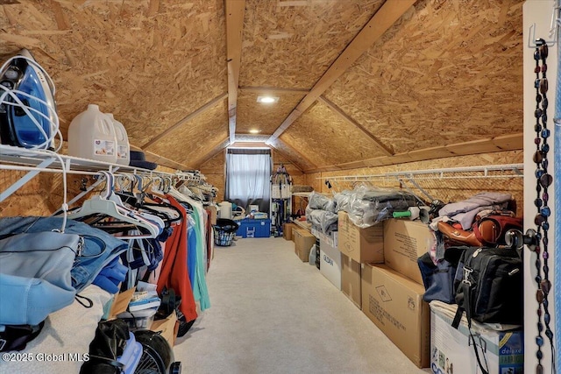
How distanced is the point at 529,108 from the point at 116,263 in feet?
5.65

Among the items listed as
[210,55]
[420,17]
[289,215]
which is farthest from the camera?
[289,215]

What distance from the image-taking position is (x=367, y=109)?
8.60ft

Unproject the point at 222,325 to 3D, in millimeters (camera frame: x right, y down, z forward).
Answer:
(-519, 1233, 2527)

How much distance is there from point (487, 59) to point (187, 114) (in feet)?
7.70

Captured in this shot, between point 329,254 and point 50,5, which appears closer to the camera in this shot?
point 50,5

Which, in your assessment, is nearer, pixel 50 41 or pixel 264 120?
pixel 50 41

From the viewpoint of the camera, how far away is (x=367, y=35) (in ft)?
5.85

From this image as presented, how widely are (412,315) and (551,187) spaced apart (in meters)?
1.28

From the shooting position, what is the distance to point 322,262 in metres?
3.89

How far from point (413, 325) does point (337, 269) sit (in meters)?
1.42

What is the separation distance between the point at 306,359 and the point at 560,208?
1.74m

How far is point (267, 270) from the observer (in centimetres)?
407

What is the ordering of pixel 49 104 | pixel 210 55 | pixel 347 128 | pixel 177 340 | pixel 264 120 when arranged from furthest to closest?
pixel 264 120
pixel 347 128
pixel 177 340
pixel 210 55
pixel 49 104

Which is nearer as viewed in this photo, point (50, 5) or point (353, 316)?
point (50, 5)

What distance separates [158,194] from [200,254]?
600mm

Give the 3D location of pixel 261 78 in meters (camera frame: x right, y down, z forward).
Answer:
(-0.17, -1.00, 2.61)

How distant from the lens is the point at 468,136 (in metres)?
2.15

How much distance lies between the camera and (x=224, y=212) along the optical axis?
19.7 feet

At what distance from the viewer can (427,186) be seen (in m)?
2.82

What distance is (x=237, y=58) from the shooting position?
206 cm

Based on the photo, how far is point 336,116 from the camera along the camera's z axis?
3.24m

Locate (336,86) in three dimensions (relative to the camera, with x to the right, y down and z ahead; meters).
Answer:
(0.51, -0.92, 2.58)
